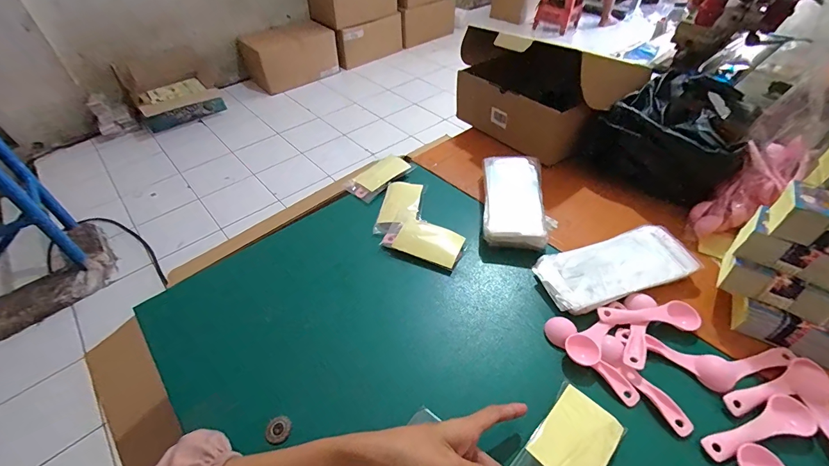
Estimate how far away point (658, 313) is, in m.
0.424
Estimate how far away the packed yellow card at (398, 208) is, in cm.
58.3
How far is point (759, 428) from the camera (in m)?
0.341
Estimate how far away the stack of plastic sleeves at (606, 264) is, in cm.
47.1
